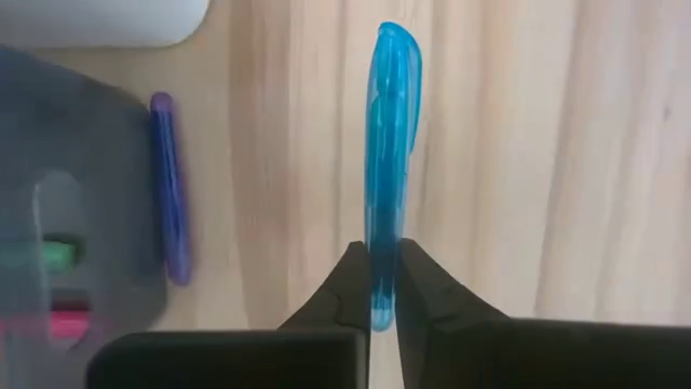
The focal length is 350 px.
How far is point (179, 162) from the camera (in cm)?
16.4
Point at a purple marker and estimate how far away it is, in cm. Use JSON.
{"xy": [168, 182], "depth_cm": 16.3}
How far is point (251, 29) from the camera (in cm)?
15.2
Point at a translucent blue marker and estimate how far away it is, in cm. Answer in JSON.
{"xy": [396, 58], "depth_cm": 9.4}
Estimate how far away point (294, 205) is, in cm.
16.3
